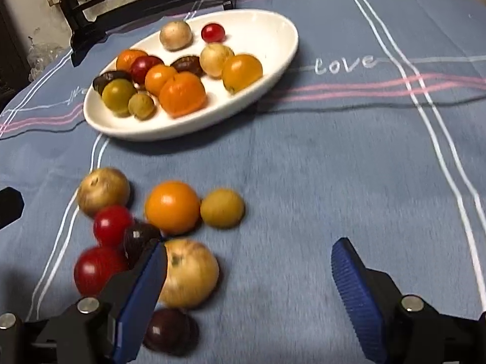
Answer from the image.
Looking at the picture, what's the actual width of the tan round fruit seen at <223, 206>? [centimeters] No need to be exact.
3 cm wide.
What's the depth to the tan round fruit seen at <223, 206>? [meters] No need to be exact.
Its depth is about 0.19 m.
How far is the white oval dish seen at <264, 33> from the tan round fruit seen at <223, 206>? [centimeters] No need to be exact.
Straight line: 25 cm.
